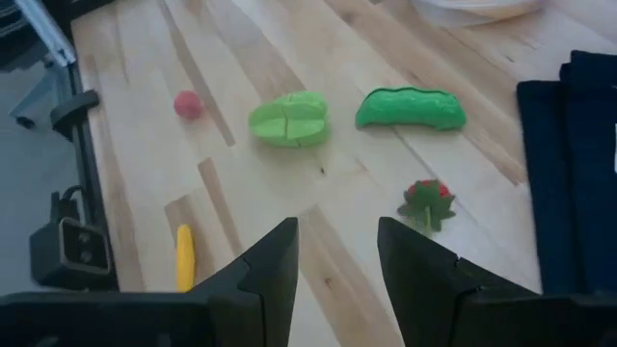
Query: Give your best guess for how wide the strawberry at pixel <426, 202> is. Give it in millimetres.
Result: The strawberry at pixel <426, 202>: about 34 millimetres.
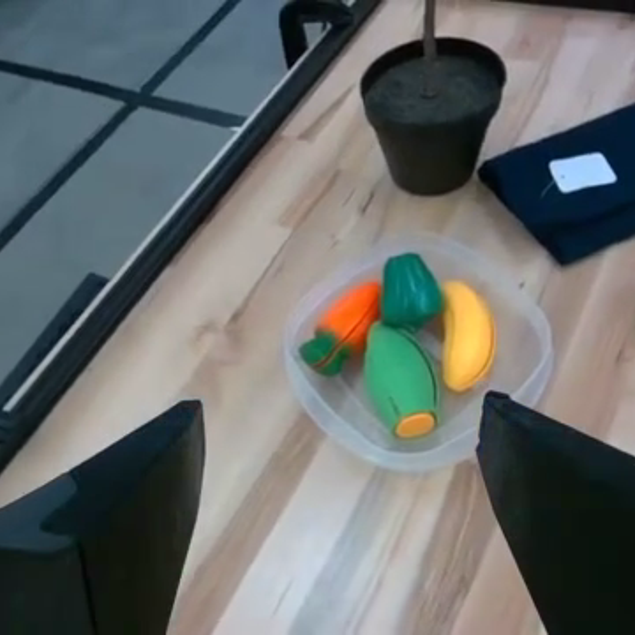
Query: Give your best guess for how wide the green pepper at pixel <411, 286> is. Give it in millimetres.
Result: The green pepper at pixel <411, 286>: about 43 millimetres.
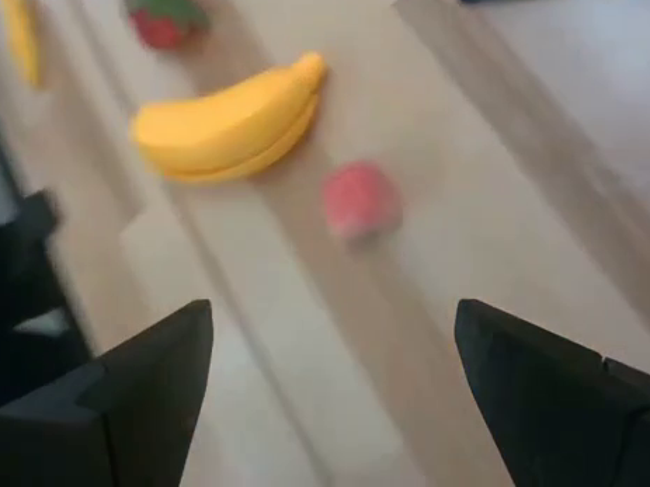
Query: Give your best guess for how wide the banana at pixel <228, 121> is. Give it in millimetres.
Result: The banana at pixel <228, 121>: about 36 millimetres.
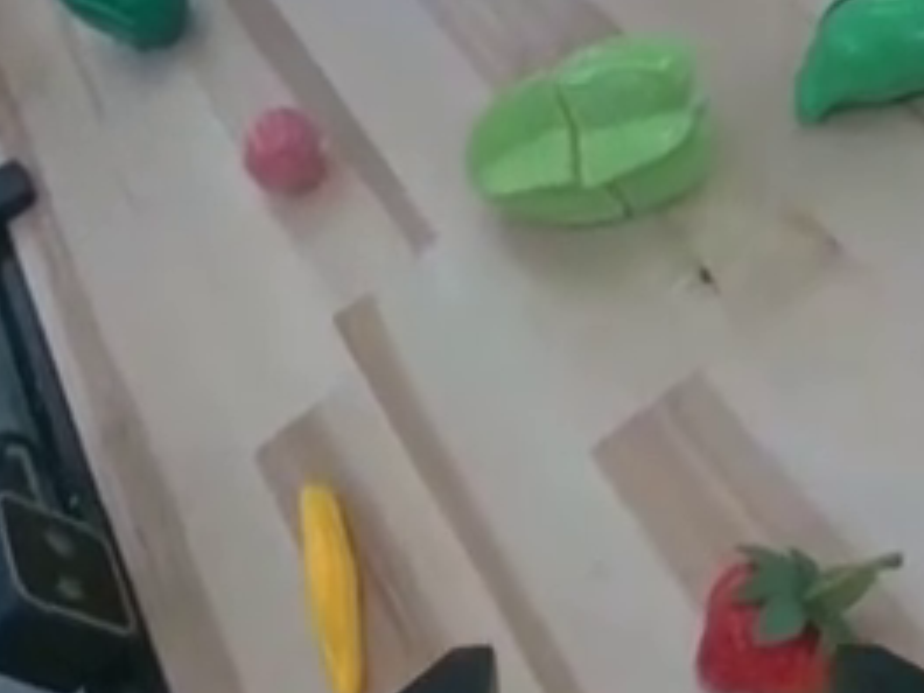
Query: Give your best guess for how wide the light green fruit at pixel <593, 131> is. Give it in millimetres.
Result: The light green fruit at pixel <593, 131>: about 46 millimetres.
